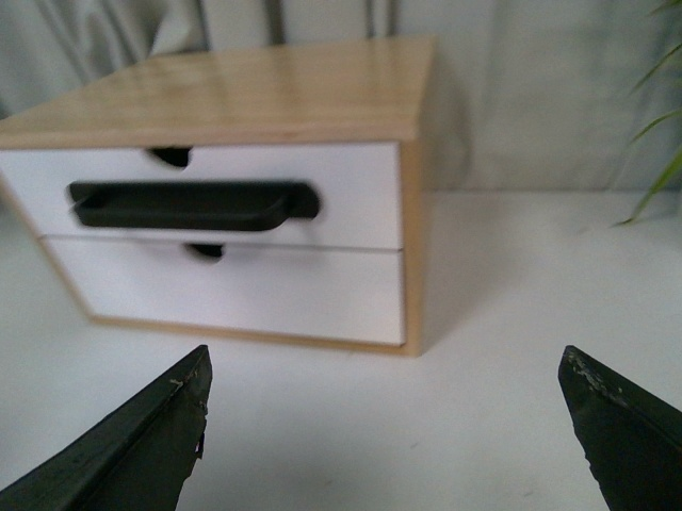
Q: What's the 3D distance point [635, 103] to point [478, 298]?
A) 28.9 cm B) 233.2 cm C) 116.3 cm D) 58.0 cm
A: A
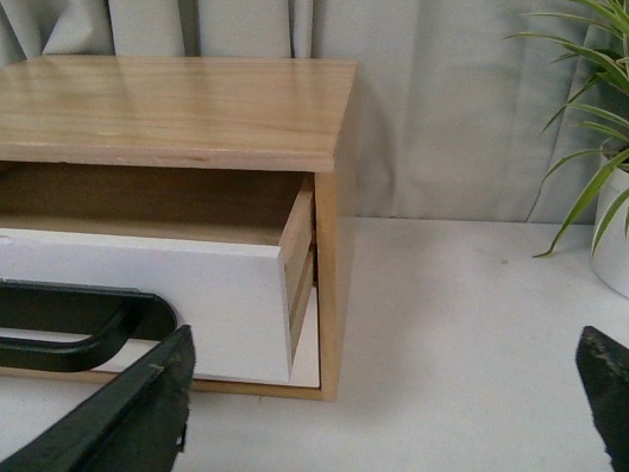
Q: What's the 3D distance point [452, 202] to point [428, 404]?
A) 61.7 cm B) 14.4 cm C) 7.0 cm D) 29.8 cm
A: D
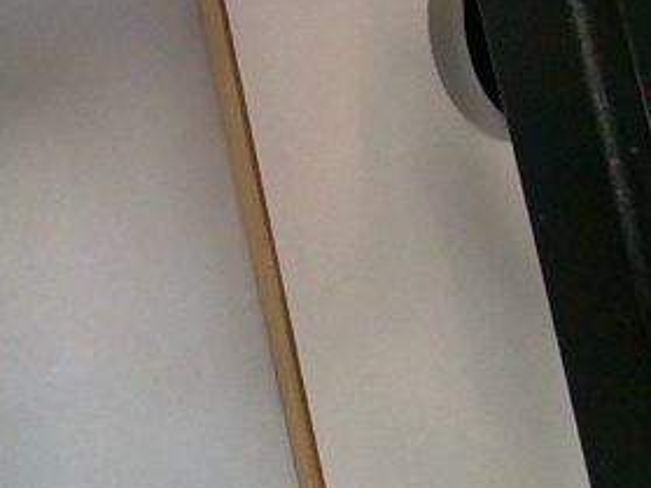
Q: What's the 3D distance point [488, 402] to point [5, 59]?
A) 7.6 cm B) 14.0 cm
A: B
